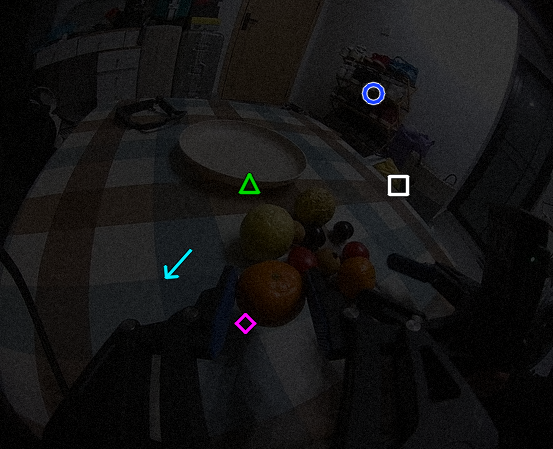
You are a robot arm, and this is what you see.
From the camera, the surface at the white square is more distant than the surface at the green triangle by 63.0 cm.
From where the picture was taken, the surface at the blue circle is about 132.4 cm away.
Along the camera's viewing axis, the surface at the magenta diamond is 14.7 cm out.
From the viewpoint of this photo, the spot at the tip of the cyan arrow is 15.5 cm away.
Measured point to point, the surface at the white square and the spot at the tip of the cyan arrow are 101.1 cm apart.
